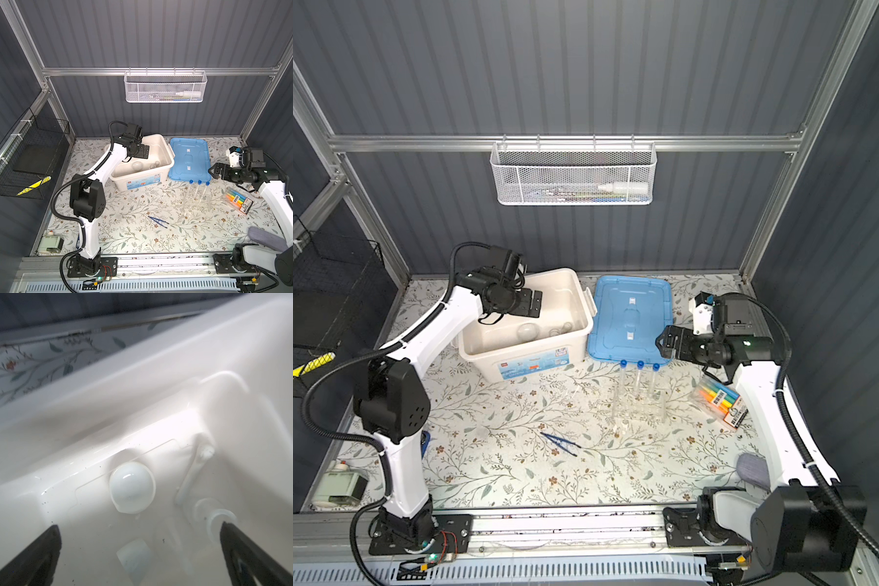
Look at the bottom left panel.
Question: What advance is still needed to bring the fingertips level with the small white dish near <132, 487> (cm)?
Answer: The small white dish near <132, 487> is 13.1 cm ahead.

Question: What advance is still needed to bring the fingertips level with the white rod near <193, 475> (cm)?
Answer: The white rod near <193, 475> is 13.9 cm ahead.

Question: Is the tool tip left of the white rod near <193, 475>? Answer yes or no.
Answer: yes

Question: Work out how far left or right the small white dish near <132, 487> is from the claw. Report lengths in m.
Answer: I'd say 0.010 m to the left.

